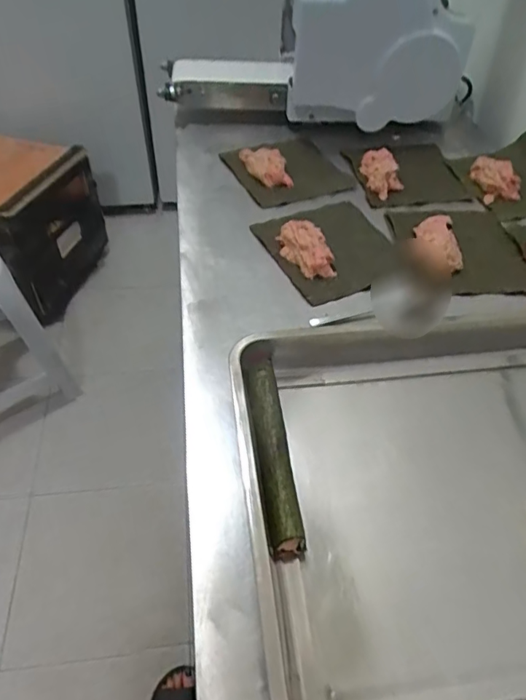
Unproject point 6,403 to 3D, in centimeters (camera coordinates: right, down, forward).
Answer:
(-69.0, 14.4, 141.1)

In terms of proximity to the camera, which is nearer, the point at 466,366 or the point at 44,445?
the point at 466,366

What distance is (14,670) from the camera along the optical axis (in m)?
1.063

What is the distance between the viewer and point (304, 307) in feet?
2.226

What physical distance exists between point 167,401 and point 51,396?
12.73 inches

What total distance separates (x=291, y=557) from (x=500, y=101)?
0.971 m

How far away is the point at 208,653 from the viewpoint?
16.50 inches

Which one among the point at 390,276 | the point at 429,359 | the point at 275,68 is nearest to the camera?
the point at 429,359

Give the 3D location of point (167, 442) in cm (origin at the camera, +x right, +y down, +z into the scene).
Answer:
(-25.3, 24.5, 138.0)

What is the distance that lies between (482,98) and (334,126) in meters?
0.383

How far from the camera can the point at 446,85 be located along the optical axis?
89.7cm

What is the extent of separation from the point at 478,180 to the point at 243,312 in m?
0.491

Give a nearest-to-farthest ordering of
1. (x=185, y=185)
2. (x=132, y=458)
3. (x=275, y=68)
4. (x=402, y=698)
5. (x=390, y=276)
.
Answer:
1. (x=402, y=698)
2. (x=390, y=276)
3. (x=185, y=185)
4. (x=275, y=68)
5. (x=132, y=458)

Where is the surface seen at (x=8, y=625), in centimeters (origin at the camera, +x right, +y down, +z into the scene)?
(-55.1, 59.7, 113.3)

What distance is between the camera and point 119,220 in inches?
80.53

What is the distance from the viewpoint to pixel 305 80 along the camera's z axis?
2.970 ft

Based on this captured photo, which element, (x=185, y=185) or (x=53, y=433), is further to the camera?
(x=53, y=433)

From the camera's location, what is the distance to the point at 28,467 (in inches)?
53.99

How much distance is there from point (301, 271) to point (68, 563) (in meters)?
0.959

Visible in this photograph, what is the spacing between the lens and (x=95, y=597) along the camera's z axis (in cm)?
119.1

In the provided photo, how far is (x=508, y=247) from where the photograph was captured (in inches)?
30.82

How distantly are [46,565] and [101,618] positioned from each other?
0.194m

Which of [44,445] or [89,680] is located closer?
[89,680]
